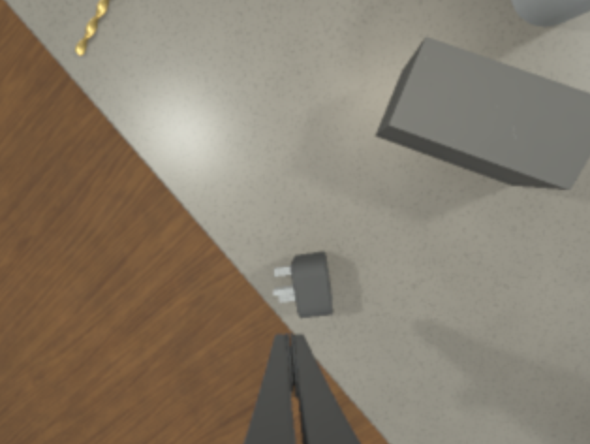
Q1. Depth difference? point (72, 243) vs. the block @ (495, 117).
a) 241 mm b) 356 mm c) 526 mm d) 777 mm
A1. d)

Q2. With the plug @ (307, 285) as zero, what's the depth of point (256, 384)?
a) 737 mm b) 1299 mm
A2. a)

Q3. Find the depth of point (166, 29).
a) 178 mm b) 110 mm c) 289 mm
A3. c)

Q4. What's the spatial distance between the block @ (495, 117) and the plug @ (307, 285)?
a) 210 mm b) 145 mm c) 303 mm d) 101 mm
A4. b)

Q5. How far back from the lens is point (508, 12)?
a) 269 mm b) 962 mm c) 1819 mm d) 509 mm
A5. a)

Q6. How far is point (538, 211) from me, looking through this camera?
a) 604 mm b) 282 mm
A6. b)

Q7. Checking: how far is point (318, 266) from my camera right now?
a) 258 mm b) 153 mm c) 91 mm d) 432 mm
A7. a)

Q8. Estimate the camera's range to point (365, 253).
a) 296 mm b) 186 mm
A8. a)

